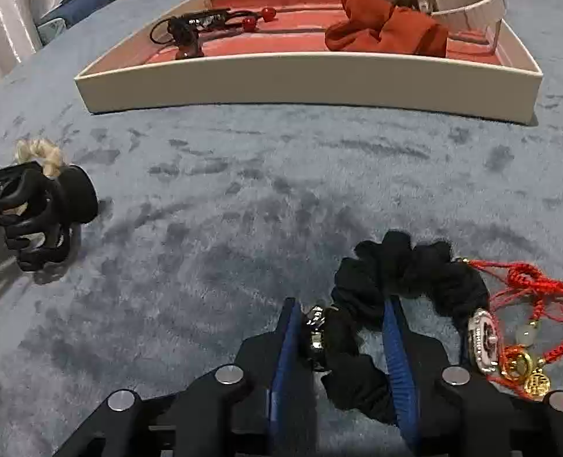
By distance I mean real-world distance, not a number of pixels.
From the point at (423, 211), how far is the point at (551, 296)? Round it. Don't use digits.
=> six centimetres
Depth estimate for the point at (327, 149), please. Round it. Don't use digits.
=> seventeen centimetres
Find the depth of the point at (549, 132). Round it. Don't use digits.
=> sixteen centimetres
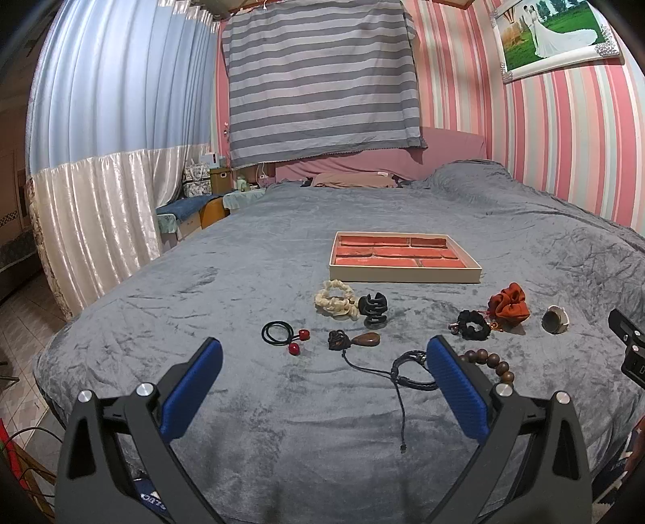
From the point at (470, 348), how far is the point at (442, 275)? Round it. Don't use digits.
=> nineteen centimetres
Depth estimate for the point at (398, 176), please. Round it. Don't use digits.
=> two hundred one centimetres
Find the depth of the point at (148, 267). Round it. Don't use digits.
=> sixty-one centimetres
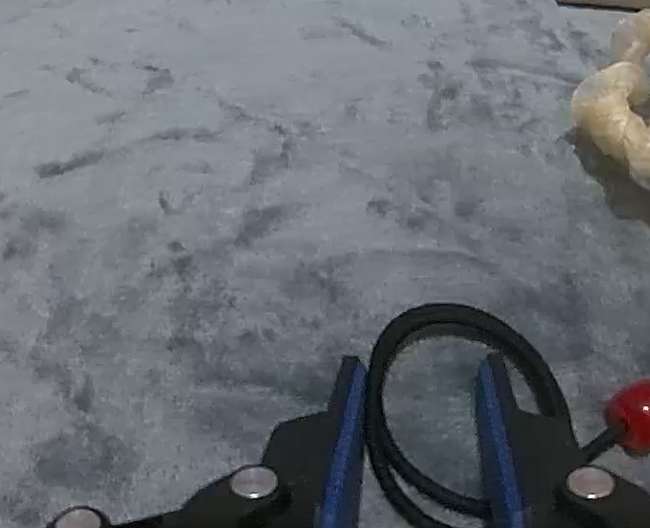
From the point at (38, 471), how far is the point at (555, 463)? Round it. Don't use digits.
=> ten centimetres
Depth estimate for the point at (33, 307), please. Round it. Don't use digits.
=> fourteen centimetres
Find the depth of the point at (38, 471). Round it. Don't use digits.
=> eleven centimetres
